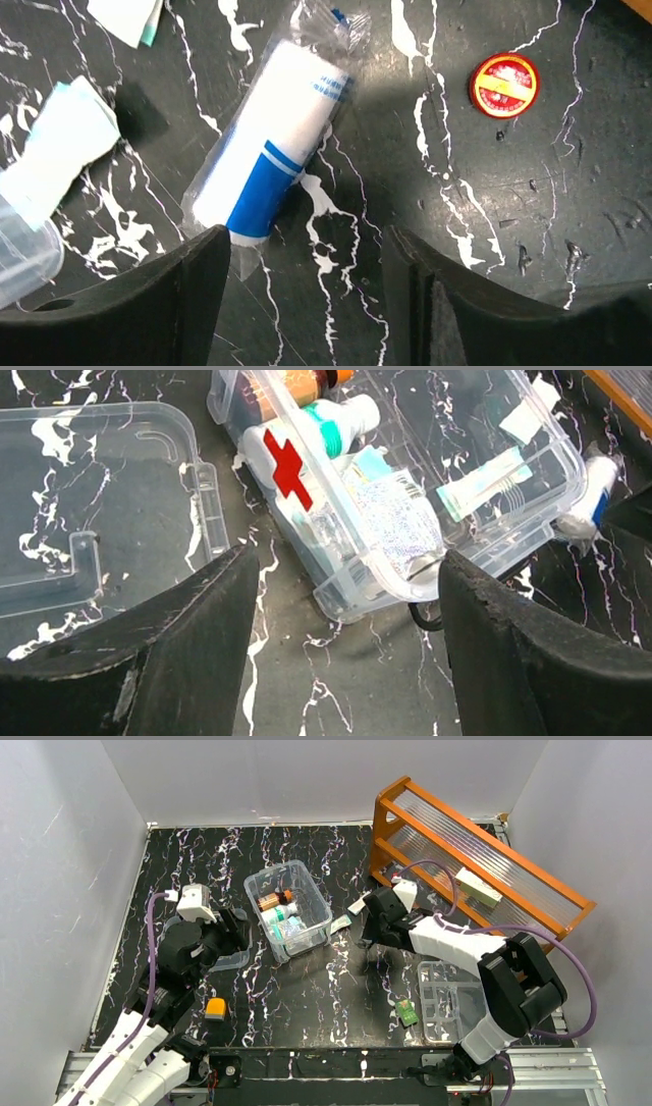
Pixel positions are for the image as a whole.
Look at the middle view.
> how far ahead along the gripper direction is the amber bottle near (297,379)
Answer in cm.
21.9 cm
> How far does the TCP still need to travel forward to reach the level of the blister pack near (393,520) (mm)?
132 mm
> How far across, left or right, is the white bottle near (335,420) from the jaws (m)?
Left 0.011 m
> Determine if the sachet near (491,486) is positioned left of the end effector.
No
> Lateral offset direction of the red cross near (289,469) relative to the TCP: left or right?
Left
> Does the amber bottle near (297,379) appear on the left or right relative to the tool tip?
Left
